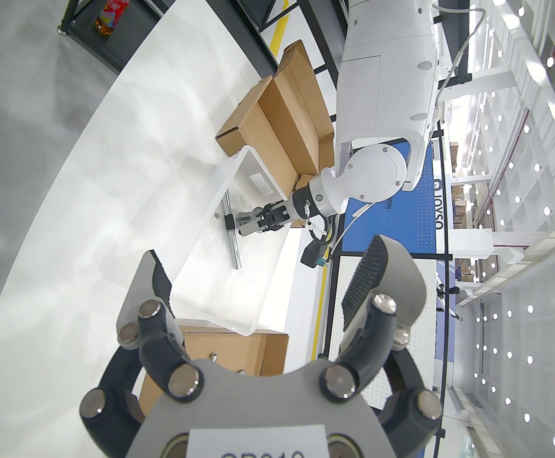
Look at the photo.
Input: Along the viewing direction, how far away is pixel (177, 78) (mm)?
Output: 350
Input: Not the pixel distance, the real one: how far is pixel (166, 374) from pixel (492, 181) (mm)?
Output: 4975
Input: Pixel (152, 66) to pixel (376, 167), how far (mm)?
Output: 377
Input: If I'm looking through this camera, how far away is pixel (124, 331) (mm)?
Output: 74
Input: Of pixel (166, 374) and pixel (71, 214), which lies nearer to the camera?
Output: pixel (166, 374)
Input: Quick one: depth of pixel (376, 167) (mm)?
Output: 266
